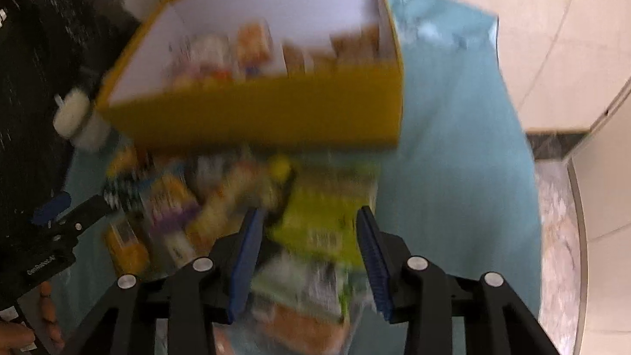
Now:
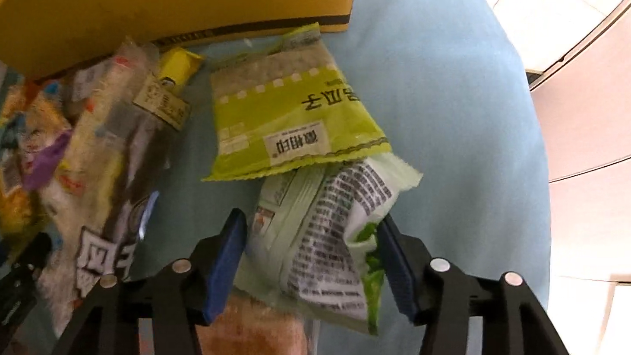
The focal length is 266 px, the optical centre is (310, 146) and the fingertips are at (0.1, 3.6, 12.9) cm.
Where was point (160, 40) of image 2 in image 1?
[264, 146]
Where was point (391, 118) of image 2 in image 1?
[420, 221]
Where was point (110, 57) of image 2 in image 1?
[227, 154]
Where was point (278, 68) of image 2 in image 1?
[339, 189]
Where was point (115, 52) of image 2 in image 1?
[230, 151]
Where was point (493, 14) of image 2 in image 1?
[514, 116]
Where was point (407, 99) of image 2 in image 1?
[435, 207]
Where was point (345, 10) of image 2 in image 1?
[394, 134]
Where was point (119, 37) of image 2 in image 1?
[233, 140]
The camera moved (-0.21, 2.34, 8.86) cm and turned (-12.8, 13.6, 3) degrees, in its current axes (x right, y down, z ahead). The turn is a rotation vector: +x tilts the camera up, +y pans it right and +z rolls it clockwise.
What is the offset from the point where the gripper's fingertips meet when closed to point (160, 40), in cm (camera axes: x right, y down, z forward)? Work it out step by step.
Same point in image 1: (264, 146)
Lens distortion: too large to triangulate
Depth by eye: about 15.5 cm
Right of the camera: about -10.6 cm
Down from the camera: about -7.5 cm
Offset = (right, down, depth) - fingertips = (-10.6, -7.5, 15.5) - (0.1, 3.6, 12.9) = (-10.7, -11.1, 2.6) cm
Between the fingers? no
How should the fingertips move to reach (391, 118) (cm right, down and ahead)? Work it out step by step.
Same point in image 1: (420, 221)
Lens distortion: too large to triangulate
Depth by eye: about 15.3 cm
Right of the camera: about 4.8 cm
Down from the camera: about -1.7 cm
Offset = (right, down, depth) - fingertips = (4.8, -1.7, 15.3) - (0.1, 3.6, 12.9) = (4.7, -5.3, 2.4) cm
Between the fingers? no
